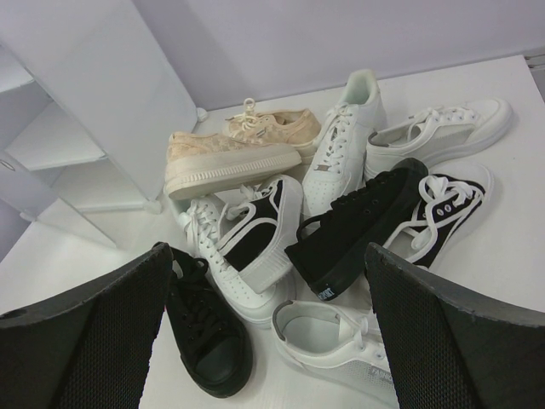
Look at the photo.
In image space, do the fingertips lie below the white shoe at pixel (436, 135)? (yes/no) yes
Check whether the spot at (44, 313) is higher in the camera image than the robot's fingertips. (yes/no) no
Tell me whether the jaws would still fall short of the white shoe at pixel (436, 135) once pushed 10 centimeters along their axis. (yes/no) yes
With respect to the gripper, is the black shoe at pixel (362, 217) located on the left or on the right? right
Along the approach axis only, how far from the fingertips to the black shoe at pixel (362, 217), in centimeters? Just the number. 15.6
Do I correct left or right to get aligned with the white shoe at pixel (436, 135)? right
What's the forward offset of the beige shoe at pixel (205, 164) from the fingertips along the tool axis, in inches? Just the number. 10.0
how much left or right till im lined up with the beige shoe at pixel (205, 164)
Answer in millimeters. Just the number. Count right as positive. -85
